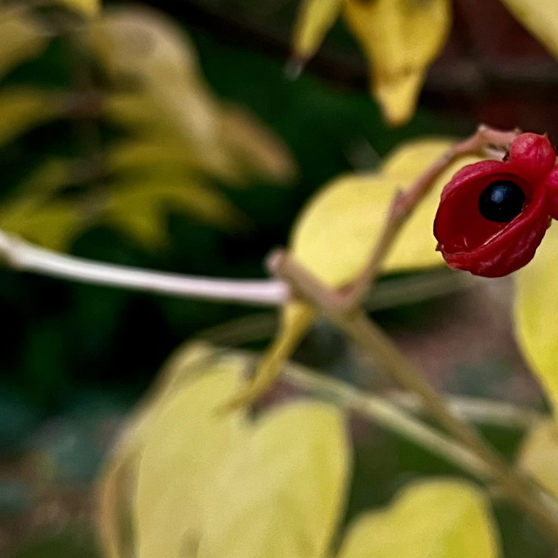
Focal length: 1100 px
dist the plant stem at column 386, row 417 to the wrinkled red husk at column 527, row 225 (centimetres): 7.3
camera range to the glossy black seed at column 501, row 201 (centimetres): 10.7
